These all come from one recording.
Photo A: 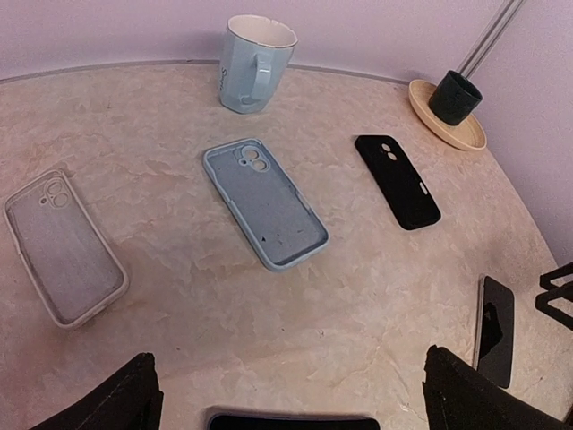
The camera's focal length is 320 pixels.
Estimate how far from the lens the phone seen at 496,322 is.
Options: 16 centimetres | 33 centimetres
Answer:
33 centimetres
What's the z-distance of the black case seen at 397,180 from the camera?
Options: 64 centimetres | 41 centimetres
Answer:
41 centimetres
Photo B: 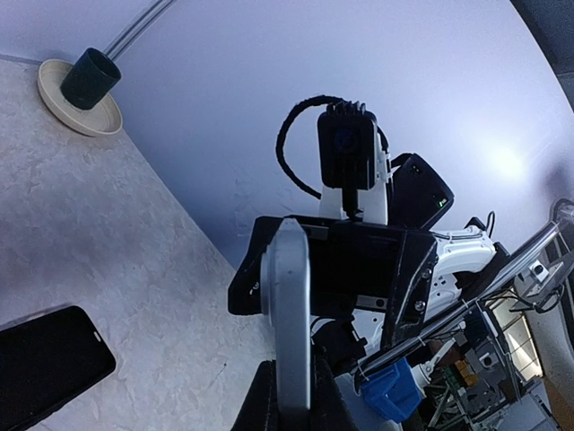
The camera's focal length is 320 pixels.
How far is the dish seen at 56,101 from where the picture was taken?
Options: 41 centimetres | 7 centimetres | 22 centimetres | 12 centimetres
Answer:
41 centimetres
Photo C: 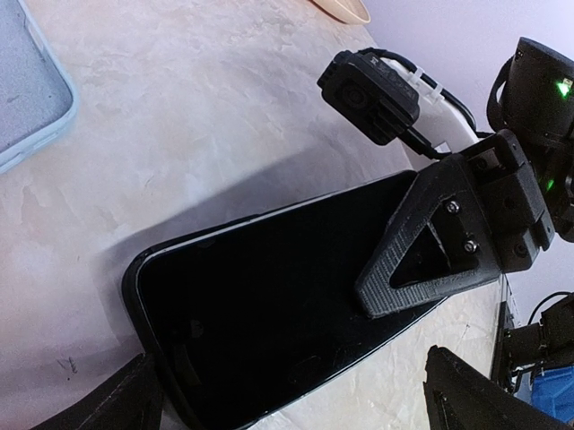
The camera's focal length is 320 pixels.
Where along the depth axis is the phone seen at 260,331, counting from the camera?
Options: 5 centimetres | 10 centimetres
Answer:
10 centimetres
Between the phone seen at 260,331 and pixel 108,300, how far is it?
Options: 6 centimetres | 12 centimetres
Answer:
6 centimetres
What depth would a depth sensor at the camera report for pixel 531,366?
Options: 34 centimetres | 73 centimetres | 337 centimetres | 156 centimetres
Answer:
34 centimetres
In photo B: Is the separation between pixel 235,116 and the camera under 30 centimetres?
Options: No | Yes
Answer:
No
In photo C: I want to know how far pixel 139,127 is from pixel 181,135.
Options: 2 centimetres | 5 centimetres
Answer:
2 centimetres
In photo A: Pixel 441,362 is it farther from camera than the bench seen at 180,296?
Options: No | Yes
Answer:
No
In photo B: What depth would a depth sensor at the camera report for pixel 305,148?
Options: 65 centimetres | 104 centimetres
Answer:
65 centimetres
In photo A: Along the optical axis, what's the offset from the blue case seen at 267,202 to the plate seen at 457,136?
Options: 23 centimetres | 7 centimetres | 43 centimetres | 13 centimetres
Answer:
23 centimetres
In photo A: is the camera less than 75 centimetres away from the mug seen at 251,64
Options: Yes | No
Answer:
Yes
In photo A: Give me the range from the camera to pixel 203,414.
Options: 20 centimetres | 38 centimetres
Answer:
20 centimetres
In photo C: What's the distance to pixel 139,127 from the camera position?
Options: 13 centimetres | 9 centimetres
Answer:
13 centimetres
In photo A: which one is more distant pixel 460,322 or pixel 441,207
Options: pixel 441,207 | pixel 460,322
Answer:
pixel 441,207
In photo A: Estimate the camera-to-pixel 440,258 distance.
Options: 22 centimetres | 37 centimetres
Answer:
37 centimetres
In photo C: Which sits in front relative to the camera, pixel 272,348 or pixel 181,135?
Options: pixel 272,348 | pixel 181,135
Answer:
pixel 272,348
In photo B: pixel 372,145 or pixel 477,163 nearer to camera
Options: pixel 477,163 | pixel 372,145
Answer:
pixel 372,145
